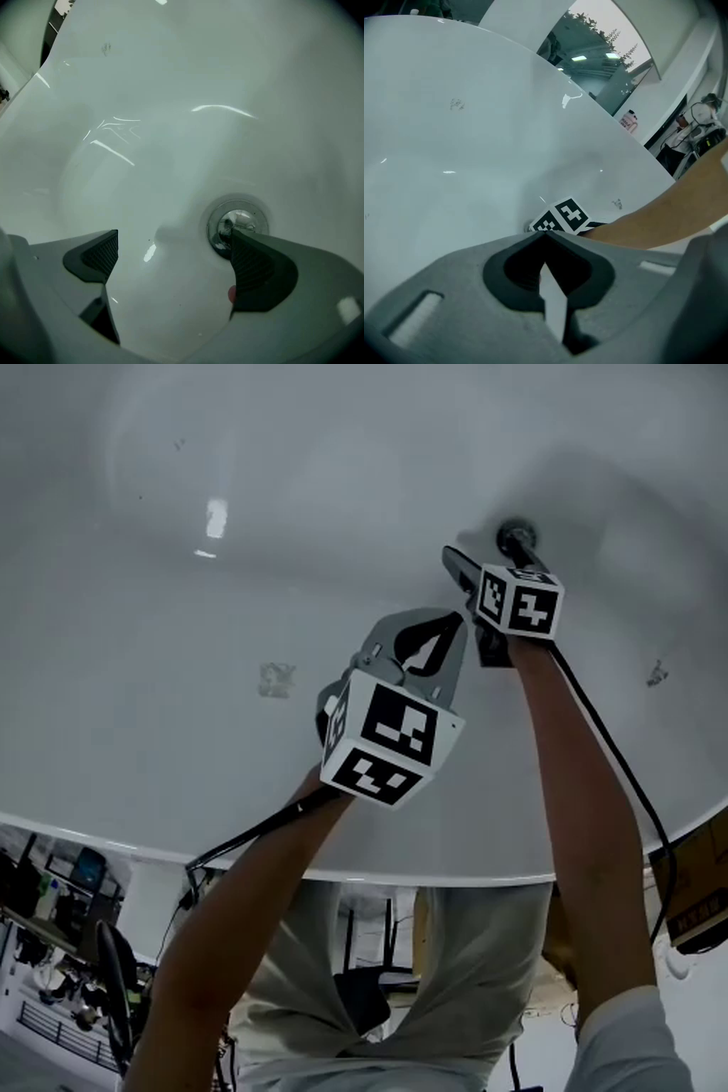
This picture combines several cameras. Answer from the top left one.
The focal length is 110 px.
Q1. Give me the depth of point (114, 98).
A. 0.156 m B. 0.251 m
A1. B

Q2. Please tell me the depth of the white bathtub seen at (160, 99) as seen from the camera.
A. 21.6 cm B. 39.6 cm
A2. A

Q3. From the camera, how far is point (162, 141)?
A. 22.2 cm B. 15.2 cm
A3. A

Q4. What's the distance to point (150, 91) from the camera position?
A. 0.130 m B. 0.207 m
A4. B

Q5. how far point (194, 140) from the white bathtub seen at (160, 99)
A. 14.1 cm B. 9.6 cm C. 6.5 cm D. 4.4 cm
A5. A

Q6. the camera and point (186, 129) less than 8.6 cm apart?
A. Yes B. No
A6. B

